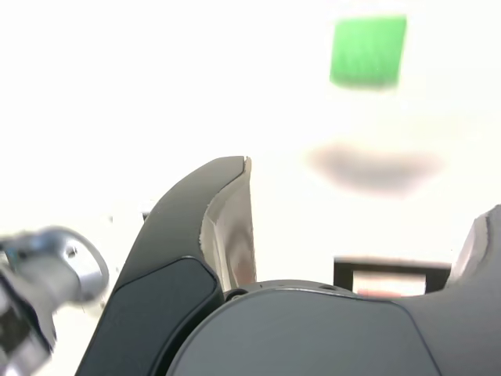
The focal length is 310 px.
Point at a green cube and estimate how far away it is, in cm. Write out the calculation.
Position in the image: (368, 51)
Edge pixels: (332, 48), (401, 53)
Apparent size = √((401 − 332)² + (53 − 48)²) = 69 px
True size ≈ 4.7 cm
Depth = focal length × true size ÷ apparent size = 310 × 4.7 ÷ 69 = 21.1 cm
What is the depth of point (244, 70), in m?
0.241
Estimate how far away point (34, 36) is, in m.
0.271
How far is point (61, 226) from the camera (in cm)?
35.0
